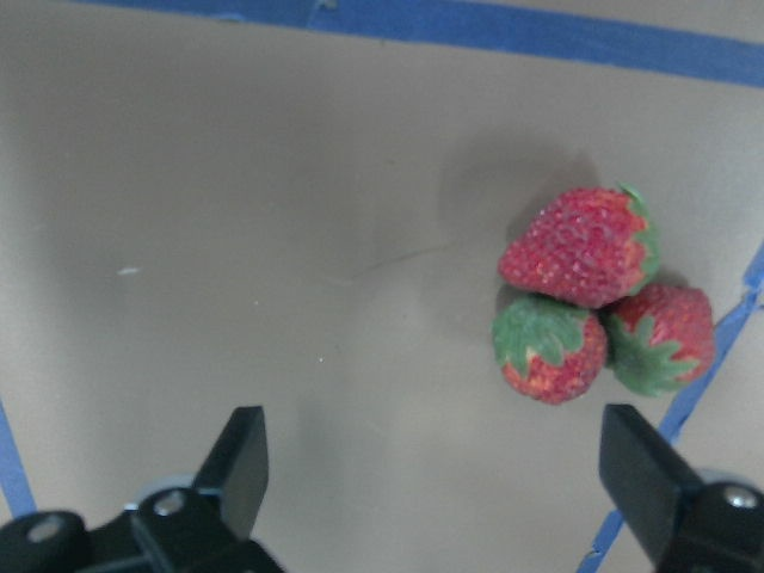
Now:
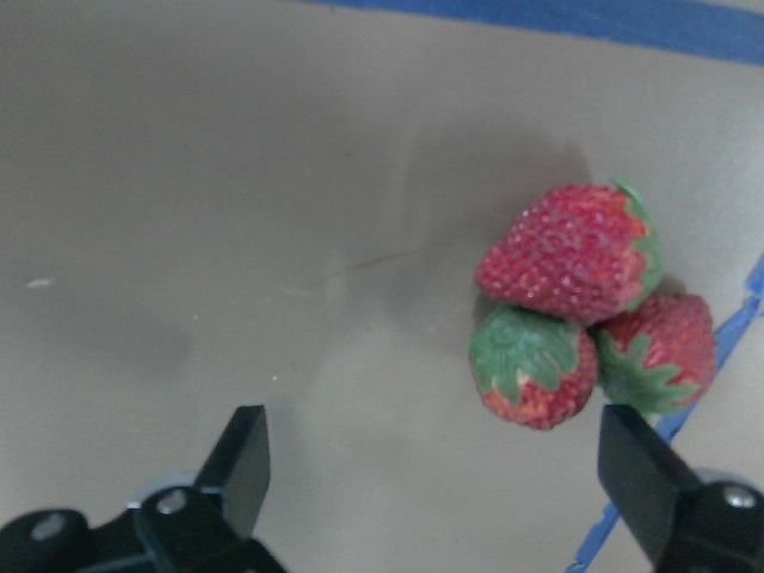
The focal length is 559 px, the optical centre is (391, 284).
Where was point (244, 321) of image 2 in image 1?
[296, 307]
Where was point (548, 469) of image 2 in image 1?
[565, 454]
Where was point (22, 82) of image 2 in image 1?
[128, 101]
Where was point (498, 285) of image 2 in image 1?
[517, 273]
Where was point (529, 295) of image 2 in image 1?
[544, 281]
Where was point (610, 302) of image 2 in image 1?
[614, 286]
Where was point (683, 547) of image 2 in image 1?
on the gripper
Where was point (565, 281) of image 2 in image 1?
[575, 267]
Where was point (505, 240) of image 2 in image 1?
[524, 234]
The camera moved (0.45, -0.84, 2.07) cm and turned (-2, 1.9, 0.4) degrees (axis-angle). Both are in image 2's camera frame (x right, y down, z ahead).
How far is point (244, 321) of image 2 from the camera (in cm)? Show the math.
In image 1: (296, 307)
Lens distortion: small
With the camera's turn undone = (296, 307) rotated by (2, -1.9, -0.4) degrees = (277, 288)
Disparity in x = 277 - 244 = 33 px
Pixels from centre = 277 - 391 = -114 px
Depth = (focal length × move right - pixels from centre × move ahead) / disparity = (559 × 0.45 - (-114) × 2.07) / 33 = (251.55 - (-235.98)) / 33 = 487.53 / 33 = 14.8 cm
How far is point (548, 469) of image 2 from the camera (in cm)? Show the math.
In image 1: (565, 454)
Lens distortion: small
With the camera's turn undone = (565, 454) rotated by (2, -1.9, -0.4) degrees = (544, 430)
Disparity in y = 430 - 469 = -39 px
Pixels from centre = 430 - 284 = 146 px
Depth = (focal length × move down - pixels from centre × move ahead) / disparity = (559 × (-0.84) - 146 × 2.07) / (-39) = (-469.56 - 302.22) / (-39) = -771.78 / (-39) = 19.8 cm
